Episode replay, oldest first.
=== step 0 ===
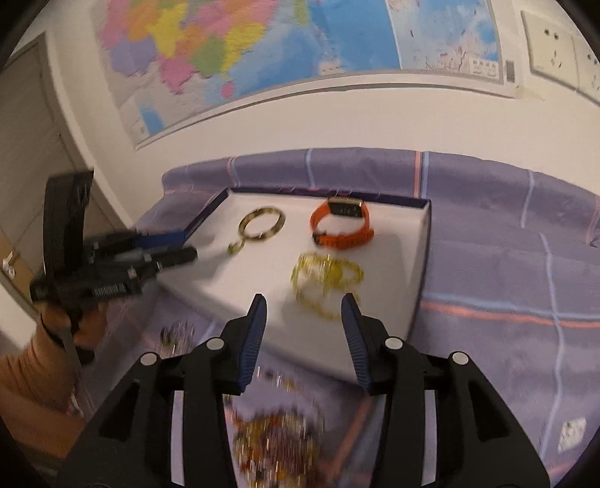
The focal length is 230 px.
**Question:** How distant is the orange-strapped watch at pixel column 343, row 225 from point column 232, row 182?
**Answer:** 28.0 centimeters.

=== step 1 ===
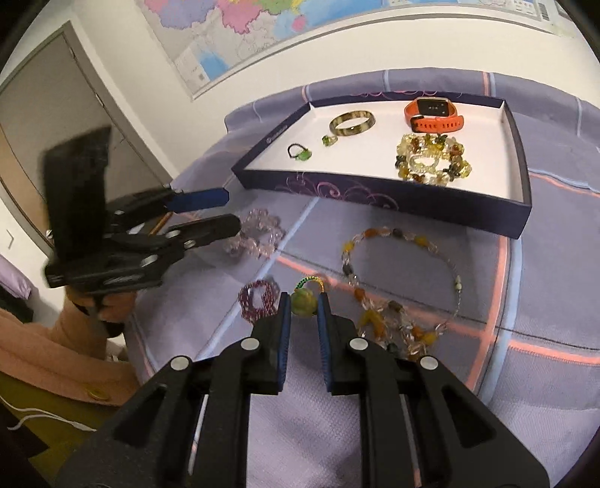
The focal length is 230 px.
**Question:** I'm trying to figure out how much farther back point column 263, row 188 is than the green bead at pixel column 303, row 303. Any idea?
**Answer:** 13.1 centimeters.

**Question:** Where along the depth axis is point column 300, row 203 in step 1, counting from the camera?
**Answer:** 21.7 centimeters.

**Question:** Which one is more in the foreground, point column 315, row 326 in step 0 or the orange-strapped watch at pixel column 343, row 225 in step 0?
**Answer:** Point column 315, row 326 in step 0.

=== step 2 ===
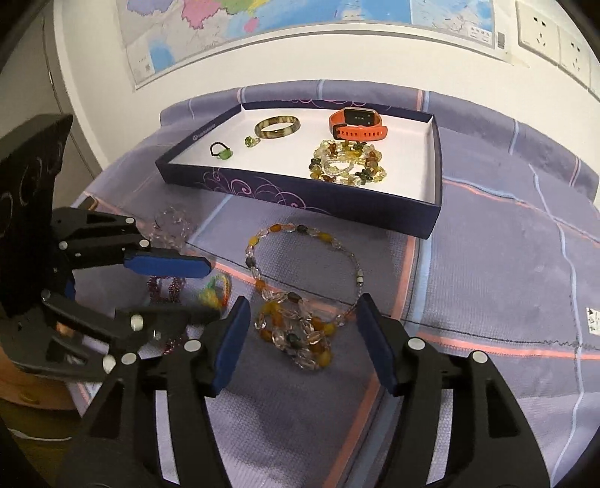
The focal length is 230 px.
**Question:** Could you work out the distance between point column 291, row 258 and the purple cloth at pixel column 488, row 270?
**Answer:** 14.0 centimeters.

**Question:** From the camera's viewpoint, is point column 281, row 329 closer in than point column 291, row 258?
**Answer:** Yes.

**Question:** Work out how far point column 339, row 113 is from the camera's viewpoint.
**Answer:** 26.3 centimeters.

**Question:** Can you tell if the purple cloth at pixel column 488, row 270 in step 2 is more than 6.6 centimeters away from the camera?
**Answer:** Yes.

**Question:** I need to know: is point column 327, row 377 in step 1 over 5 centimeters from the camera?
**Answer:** Yes.

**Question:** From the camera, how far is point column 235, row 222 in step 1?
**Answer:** 16.2 centimeters.

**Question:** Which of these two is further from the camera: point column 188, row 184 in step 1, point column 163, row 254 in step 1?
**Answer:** Point column 188, row 184 in step 1.

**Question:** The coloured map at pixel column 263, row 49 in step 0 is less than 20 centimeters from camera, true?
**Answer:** No.

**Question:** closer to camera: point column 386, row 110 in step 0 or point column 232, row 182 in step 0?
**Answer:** Point column 386, row 110 in step 0.

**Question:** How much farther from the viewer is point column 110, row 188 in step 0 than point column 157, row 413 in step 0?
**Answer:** 100.0 centimeters.

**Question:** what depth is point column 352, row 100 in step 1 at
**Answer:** 28.6 centimeters.

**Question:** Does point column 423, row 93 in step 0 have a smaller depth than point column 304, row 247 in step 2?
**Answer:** No.

